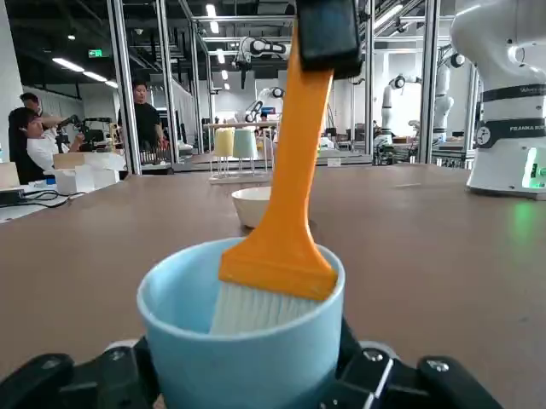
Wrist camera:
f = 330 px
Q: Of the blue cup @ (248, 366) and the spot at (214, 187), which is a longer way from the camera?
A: The spot at (214, 187) is the more distant one.
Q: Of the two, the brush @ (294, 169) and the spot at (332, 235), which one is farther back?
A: The spot at (332, 235), I'd say.
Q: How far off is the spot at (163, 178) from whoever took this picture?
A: That's 119.7 centimeters.
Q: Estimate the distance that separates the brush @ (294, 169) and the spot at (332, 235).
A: approx 34.3 centimeters
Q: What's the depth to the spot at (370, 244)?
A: Maybe 40.6 centimeters.
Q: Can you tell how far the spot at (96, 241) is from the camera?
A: Maybe 46.2 centimeters.
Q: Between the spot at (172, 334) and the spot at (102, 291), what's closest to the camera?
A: The spot at (172, 334) is nearer.
